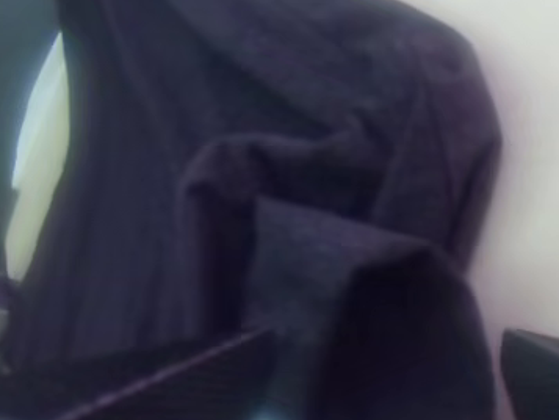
Estimate the distance from the camera to the surface at (420,43). Measure in m.
Answer: 0.138 m
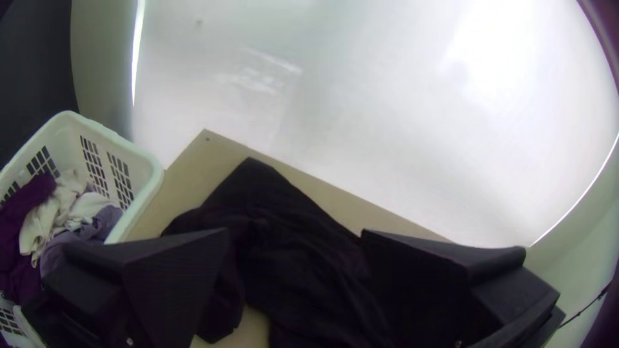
Estimate the distance from the camera to the basket located at (155,183). Measure in m.
Answer: 0.305 m
